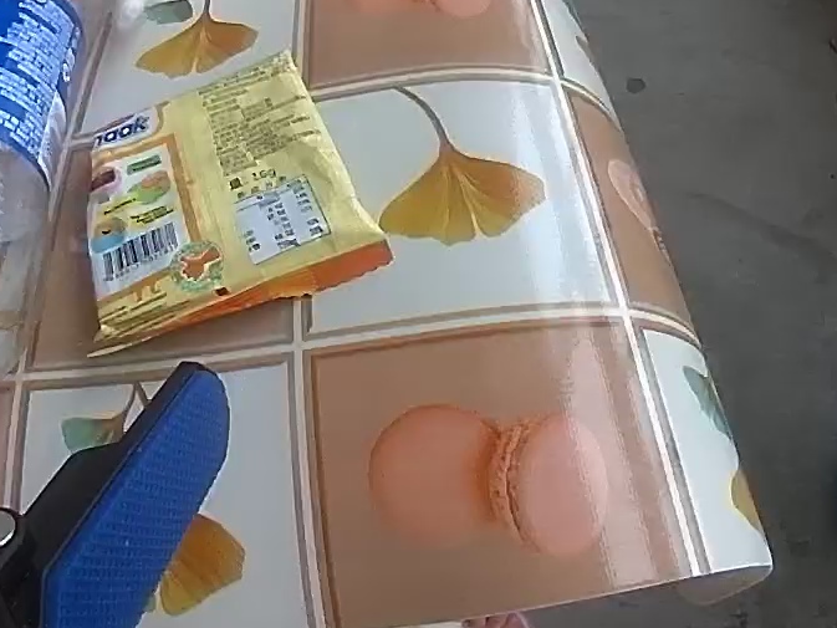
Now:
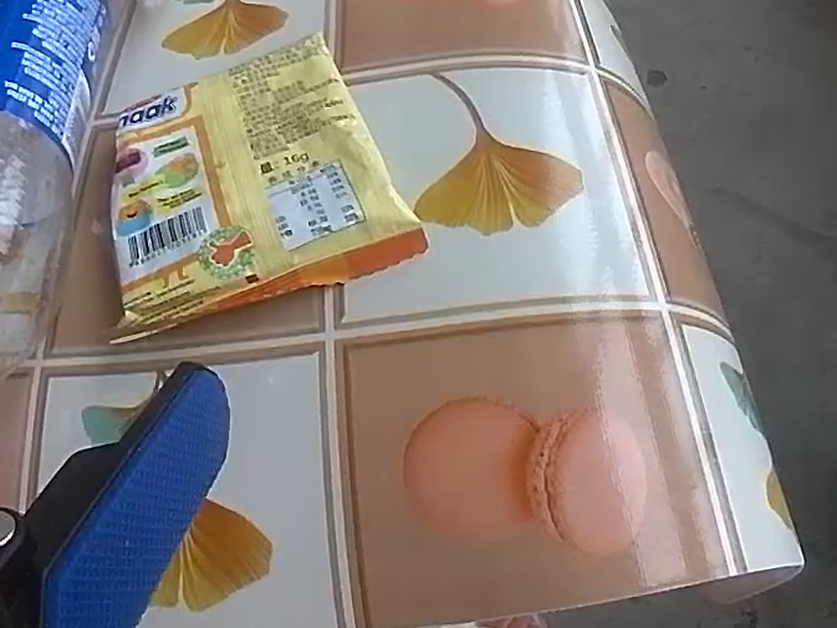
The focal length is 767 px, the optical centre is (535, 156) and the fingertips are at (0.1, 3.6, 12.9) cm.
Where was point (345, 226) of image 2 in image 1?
[310, 240]
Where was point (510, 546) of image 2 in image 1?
[474, 549]
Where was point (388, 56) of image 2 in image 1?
[354, 72]
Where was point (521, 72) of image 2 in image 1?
[485, 85]
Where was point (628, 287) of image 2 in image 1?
[592, 294]
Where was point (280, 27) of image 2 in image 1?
[250, 46]
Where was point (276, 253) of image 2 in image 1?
[244, 266]
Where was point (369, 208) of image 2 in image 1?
[334, 221]
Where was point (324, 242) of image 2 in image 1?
[290, 255]
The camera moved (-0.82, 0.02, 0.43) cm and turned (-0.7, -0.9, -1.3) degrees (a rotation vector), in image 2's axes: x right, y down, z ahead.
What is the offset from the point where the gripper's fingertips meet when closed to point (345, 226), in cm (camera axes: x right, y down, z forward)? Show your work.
Match in image 1: (310, 240)
Lens distortion: too large to triangulate
Depth by eye ≈ 20.7 cm
Right of the camera ≈ -5.3 cm
Down from the camera ≈ 1.9 cm
From the fingertips = (right, down, depth) − fingertips = (-5.3, 1.9, 20.7) − (0.1, 3.6, 12.9) = (-5.4, -1.7, 7.8) cm
Would closing now pinch that exact spot? no
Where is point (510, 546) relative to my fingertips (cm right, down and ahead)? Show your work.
Match in image 1: (474, 549)
Lens distortion: too large to triangulate
Depth by eye ≈ 16.6 cm
Right of the camera ≈ -0.6 cm
Down from the camera ≈ 9.3 cm
From the fingertips = (right, down, depth) − fingertips = (-0.6, 9.3, 16.6) − (0.1, 3.6, 12.9) = (-0.7, 5.7, 3.7) cm
Would closing now pinch that exact spot? no
